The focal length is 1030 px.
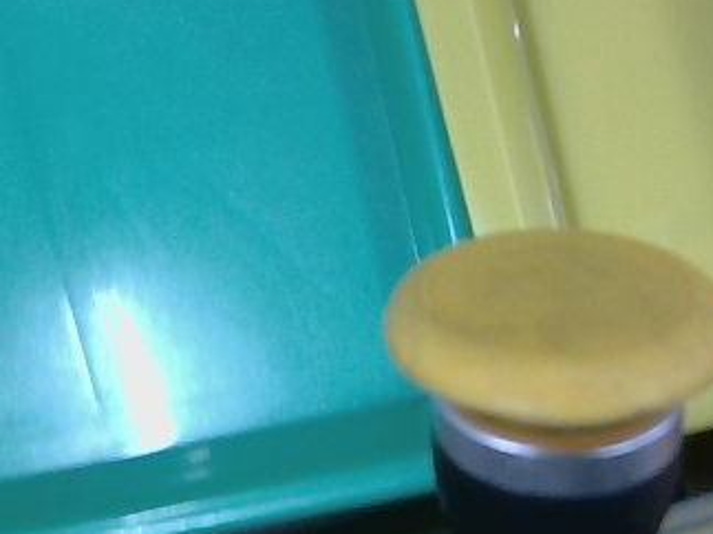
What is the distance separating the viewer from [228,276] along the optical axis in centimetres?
30.7

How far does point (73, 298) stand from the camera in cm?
31.4

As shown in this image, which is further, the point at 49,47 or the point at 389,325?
the point at 49,47

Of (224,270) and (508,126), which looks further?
(224,270)

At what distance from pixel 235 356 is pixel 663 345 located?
208 mm

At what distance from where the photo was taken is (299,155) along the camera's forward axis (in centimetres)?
29.9

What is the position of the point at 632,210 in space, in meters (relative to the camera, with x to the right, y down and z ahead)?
(0.079, -0.016, 0.286)

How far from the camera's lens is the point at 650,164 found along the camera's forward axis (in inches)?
11.19

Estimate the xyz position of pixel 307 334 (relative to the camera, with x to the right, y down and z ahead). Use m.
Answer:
(-0.014, 0.020, 0.305)

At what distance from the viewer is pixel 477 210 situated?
0.891ft

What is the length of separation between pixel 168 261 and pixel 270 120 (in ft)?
0.168

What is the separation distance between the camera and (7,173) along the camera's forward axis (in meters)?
0.313

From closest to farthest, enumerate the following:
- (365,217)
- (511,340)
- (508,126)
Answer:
(511,340)
(508,126)
(365,217)

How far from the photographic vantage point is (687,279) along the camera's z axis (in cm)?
12.5

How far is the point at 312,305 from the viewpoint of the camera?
304 mm

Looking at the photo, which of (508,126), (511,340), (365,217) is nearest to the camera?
(511,340)

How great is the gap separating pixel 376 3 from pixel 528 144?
59 millimetres

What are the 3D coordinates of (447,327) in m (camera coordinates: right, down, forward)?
(0.011, 0.007, 0.121)

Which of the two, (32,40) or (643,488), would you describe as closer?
(643,488)

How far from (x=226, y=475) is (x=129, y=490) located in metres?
0.029

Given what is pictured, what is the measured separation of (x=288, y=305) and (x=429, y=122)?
0.228 feet

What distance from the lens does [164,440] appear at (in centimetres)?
31.5

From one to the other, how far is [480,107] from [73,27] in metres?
0.123
